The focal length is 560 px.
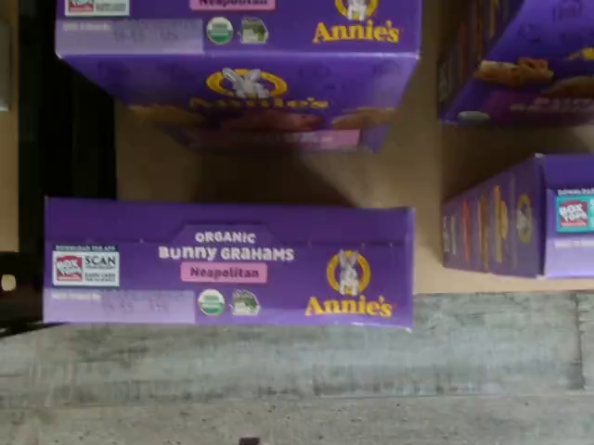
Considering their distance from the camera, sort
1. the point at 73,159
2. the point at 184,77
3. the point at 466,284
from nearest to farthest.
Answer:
the point at 184,77
the point at 73,159
the point at 466,284

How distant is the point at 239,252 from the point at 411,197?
0.223 metres

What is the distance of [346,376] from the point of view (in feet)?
1.532

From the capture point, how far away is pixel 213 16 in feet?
0.678

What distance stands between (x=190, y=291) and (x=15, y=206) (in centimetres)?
28.3

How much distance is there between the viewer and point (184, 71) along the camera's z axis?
22.5cm

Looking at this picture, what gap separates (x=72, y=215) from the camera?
0.208 metres

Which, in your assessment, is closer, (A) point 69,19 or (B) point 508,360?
(A) point 69,19

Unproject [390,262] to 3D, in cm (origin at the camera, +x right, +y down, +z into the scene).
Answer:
(3.1, 1.1, 20.1)

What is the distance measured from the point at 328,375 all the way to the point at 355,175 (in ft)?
0.570

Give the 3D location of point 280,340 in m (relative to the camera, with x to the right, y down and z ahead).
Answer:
(-0.021, 0.092, 0.474)

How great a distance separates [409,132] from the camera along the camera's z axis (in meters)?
0.402

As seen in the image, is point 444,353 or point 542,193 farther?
point 444,353

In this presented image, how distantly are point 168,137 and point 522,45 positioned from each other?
255 millimetres

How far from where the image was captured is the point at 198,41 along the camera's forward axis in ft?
0.681

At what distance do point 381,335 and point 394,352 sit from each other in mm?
18

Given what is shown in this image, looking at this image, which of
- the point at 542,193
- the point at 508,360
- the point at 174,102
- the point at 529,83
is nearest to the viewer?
the point at 542,193

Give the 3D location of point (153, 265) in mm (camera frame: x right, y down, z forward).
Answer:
(-55, 12, 205)

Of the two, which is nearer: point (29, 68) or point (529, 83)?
point (529, 83)

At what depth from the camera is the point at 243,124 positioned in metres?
0.309

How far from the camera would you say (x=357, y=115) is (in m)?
0.289

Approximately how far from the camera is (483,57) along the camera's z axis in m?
0.279

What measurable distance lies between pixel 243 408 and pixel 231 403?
1.1 centimetres
